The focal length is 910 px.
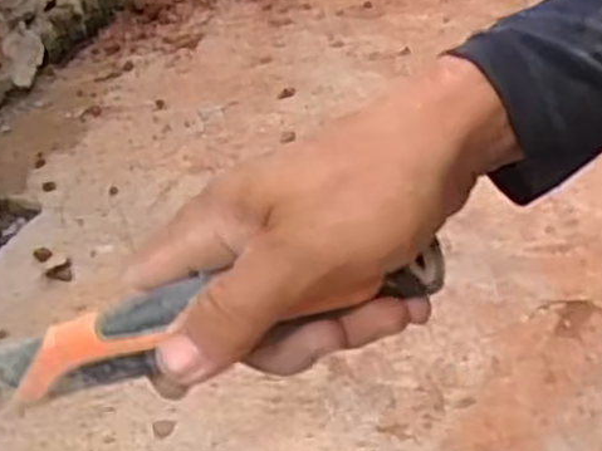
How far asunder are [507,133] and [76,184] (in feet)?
3.101

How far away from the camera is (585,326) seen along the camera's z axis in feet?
2.938

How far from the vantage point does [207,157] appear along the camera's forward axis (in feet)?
4.044

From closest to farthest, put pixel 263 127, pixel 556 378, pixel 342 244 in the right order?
pixel 342 244 → pixel 556 378 → pixel 263 127

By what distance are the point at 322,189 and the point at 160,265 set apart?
72 mm

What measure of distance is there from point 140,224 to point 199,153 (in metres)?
0.180

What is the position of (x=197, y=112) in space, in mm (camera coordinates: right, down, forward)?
(-155, -171, 1342)

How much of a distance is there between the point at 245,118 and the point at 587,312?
597 mm

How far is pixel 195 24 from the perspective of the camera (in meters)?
1.661

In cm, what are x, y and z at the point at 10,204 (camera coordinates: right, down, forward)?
(-37.9, -2.9, 116.5)

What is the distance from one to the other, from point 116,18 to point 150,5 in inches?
3.51

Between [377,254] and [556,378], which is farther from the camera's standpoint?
[556,378]

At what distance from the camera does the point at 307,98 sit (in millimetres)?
1361

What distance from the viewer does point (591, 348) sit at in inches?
34.16

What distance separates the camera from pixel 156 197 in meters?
1.143

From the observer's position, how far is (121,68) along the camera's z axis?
4.979 feet

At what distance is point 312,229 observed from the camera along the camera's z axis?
0.305m

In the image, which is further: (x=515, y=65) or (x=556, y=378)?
(x=556, y=378)

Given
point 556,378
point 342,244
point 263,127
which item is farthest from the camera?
point 263,127

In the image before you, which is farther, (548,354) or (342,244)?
(548,354)

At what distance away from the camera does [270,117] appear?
1.319 metres

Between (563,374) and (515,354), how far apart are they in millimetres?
45

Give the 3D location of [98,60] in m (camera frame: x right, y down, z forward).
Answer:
(-0.351, -0.286, 1.533)
